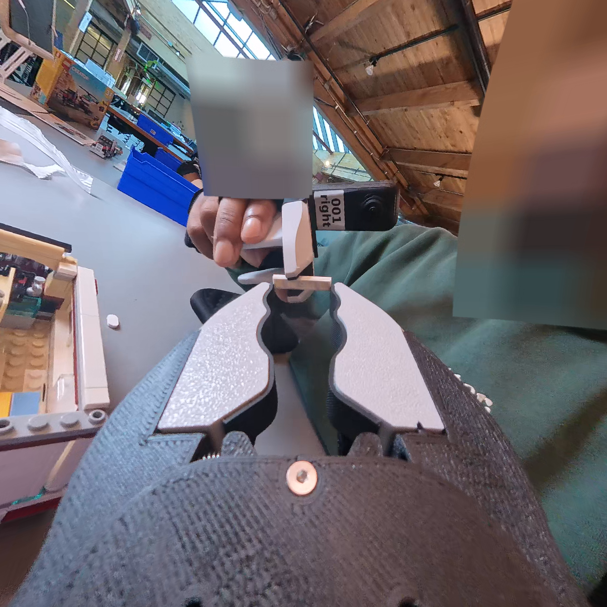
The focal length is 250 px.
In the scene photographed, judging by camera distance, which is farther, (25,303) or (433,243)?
(433,243)

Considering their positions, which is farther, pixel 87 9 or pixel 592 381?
pixel 87 9

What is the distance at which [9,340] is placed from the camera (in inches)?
5.72

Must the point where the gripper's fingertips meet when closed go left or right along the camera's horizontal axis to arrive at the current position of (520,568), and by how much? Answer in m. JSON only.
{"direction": "right", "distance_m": 0.034}

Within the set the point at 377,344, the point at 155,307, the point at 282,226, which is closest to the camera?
the point at 377,344

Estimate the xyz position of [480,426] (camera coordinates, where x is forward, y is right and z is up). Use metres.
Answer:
(0.063, 0.044, -0.031)

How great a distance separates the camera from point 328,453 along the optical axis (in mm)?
271

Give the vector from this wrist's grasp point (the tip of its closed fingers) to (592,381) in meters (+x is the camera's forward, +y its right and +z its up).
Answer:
(0.050, 0.221, -0.069)

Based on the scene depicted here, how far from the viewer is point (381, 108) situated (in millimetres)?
4050

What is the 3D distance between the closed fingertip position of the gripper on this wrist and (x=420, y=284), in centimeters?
24.0

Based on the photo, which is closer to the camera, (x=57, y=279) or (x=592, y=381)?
(x=57, y=279)

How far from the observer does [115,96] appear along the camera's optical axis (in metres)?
2.762

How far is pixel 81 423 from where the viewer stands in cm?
9.4

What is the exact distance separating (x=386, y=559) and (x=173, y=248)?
20.31 inches

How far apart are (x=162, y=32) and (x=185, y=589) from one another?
756.3 cm

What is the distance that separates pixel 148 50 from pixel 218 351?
296.48 inches

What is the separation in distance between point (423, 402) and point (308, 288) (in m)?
0.085

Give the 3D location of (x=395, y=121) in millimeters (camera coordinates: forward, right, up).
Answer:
(4344, 1572, 3109)

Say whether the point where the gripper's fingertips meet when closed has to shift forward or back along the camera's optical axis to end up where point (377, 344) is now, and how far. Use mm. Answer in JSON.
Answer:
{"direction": "back", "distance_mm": 56}

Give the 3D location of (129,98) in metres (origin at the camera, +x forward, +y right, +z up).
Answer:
(4.682, -3.194, 3.763)

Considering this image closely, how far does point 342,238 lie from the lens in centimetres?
44.9

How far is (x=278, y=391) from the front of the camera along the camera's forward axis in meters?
0.310

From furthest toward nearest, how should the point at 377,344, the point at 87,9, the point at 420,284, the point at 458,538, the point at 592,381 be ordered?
the point at 87,9, the point at 420,284, the point at 592,381, the point at 377,344, the point at 458,538

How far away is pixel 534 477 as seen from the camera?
0.182m

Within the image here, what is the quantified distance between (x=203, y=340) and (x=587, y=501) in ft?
0.831

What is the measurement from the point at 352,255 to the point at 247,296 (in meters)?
0.341

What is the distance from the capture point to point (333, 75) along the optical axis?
14.200ft
